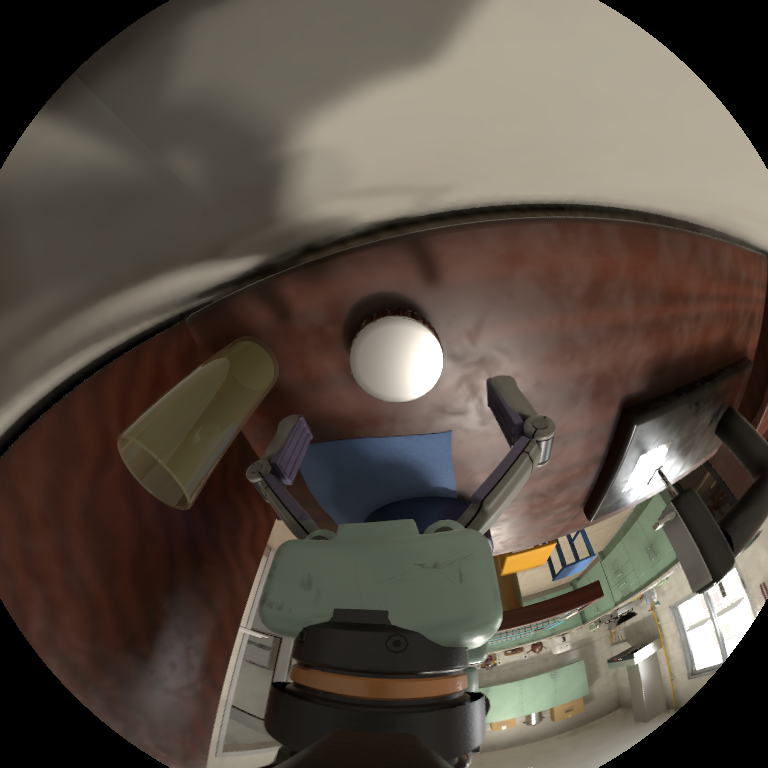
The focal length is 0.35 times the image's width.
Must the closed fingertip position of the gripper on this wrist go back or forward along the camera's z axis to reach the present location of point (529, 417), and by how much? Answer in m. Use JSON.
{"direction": "back", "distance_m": 0.043}

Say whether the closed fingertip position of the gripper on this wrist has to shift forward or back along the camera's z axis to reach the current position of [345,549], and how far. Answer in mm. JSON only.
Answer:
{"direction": "back", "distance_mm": 77}

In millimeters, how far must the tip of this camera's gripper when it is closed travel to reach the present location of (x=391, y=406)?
90

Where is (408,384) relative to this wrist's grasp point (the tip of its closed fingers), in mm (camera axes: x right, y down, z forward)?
(12, -12, 54)

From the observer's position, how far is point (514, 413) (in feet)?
0.298

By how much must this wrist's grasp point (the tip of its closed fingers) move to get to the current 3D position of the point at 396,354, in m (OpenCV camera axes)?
(0.004, -0.032, 0.043)

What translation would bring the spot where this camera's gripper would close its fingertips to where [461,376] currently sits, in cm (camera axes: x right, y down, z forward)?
(5.6, -1.8, 7.3)

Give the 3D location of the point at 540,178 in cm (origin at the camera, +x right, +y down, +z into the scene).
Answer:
(6.1, -8.0, 6.8)

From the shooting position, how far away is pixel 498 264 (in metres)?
0.158

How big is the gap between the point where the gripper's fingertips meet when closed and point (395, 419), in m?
0.098

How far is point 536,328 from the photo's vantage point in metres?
0.177

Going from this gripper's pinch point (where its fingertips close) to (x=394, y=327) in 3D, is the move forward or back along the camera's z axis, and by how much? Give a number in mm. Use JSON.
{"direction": "forward", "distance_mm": 34}

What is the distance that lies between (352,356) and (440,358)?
0.191ft

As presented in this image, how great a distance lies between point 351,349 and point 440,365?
0.060 m

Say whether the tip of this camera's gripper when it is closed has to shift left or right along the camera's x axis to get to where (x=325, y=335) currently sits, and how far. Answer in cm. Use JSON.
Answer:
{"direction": "left", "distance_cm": 4.8}

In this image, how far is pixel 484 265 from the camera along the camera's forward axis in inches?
6.26

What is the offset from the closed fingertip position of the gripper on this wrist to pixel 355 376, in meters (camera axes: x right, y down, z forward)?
(-0.024, -0.017, 0.053)

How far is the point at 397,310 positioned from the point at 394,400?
0.208ft

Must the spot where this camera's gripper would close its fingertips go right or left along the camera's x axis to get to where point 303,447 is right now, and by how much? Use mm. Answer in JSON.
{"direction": "left", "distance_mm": 45}

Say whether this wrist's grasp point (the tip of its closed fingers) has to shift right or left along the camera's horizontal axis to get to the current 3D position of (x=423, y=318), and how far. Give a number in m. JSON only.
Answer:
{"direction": "right", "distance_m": 0.022}
